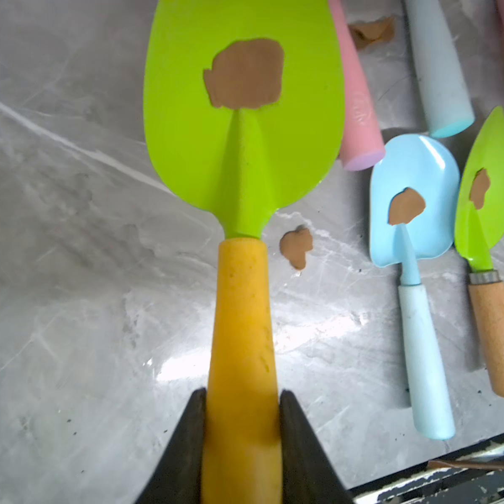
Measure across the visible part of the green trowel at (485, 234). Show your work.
Physical span ≈ 17.9 cm
Edges: (478, 134), (498, 394)
Apparent span = sqrt((498 - 478)^2 + (394 - 134)^2) = 261 px
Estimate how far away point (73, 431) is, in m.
0.186
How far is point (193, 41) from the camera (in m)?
0.099
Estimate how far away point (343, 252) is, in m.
0.209
